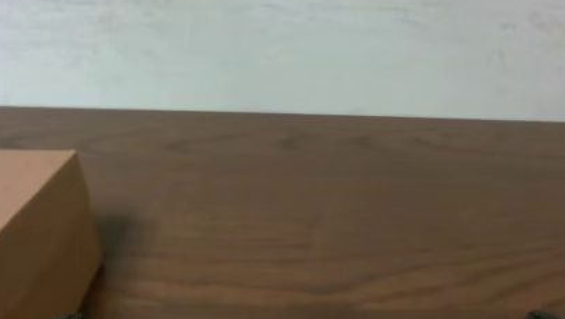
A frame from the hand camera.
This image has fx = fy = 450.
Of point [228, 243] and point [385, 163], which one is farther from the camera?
Point [385, 163]
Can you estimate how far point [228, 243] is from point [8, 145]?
~0.318 metres
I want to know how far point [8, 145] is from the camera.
~0.527 metres
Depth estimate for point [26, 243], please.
~0.248 metres
